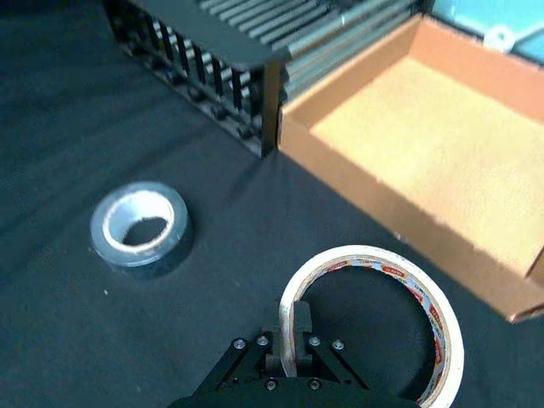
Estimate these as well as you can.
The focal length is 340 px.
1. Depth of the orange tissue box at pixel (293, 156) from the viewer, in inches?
Can't see any orange tissue box.
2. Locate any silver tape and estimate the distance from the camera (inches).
(140, 226), 9.1 inches
